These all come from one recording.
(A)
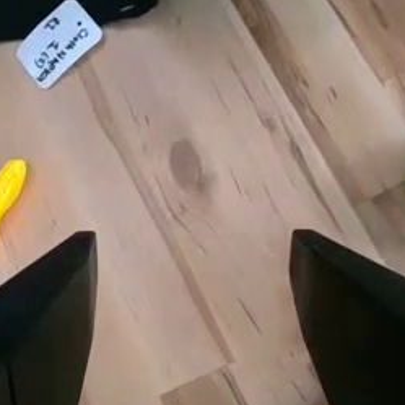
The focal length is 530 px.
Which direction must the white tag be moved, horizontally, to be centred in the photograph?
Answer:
right
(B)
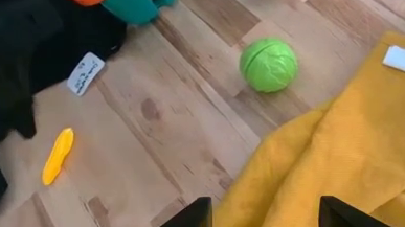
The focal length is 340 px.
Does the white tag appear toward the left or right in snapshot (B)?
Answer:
left
